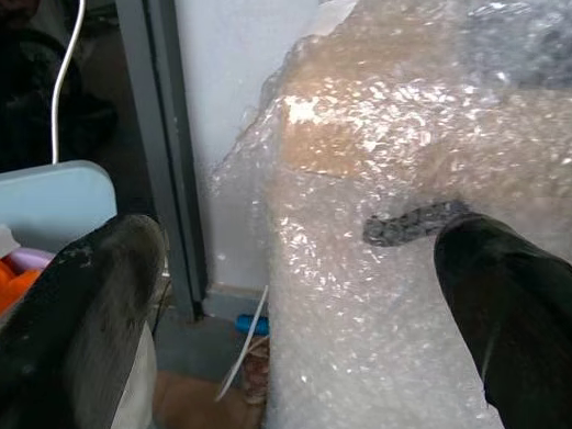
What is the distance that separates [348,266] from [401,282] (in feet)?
0.090

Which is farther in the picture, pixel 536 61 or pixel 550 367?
pixel 536 61

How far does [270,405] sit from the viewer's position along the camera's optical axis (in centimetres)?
33.4

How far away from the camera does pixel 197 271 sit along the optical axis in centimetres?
101.3

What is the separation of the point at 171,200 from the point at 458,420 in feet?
2.444

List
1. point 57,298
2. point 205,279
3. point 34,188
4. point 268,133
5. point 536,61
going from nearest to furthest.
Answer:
point 57,298
point 536,61
point 268,133
point 34,188
point 205,279

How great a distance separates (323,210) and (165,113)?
668 millimetres

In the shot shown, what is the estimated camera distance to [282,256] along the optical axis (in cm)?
24.6

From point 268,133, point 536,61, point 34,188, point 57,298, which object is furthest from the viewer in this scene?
point 34,188

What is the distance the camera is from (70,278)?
0.067m

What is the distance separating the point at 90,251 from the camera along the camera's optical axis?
0.241 feet

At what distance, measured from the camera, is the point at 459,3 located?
20.8cm

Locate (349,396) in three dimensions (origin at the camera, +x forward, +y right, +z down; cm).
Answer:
(26.6, 3.8, 10.9)

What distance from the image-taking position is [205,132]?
85.6 cm

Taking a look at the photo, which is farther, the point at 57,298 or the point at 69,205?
the point at 69,205

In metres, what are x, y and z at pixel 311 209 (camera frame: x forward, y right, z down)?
(0.229, 0.013, -0.003)

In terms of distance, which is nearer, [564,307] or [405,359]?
[564,307]

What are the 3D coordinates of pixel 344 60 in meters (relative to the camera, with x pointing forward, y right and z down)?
(0.209, 0.027, -0.072)

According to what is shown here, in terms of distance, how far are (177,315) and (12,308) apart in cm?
105.8

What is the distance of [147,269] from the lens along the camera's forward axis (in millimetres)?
92

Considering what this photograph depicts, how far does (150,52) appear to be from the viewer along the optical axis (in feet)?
2.451

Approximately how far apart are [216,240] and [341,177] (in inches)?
30.80

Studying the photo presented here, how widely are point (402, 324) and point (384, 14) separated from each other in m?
0.156
